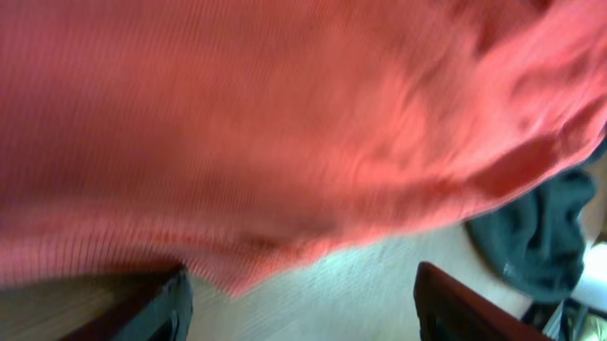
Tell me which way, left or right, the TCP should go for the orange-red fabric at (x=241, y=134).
Left!
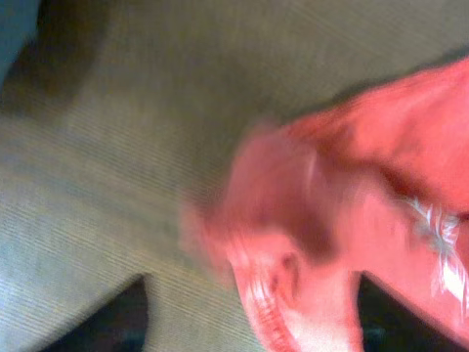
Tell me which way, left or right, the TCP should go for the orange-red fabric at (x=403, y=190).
Right!
